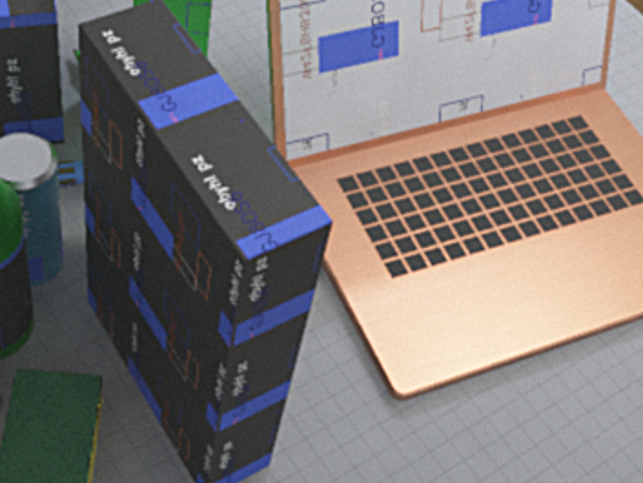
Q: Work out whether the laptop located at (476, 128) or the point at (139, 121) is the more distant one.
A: laptop located at (476, 128)
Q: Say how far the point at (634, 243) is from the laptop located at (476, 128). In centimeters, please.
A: 17.8
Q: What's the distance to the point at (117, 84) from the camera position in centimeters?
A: 60.4
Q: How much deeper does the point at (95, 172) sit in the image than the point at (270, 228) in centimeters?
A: 15.1
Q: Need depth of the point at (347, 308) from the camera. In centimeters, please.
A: 88.9
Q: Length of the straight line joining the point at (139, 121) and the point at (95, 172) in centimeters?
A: 12.2
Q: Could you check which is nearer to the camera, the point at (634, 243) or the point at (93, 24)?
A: point at (93, 24)
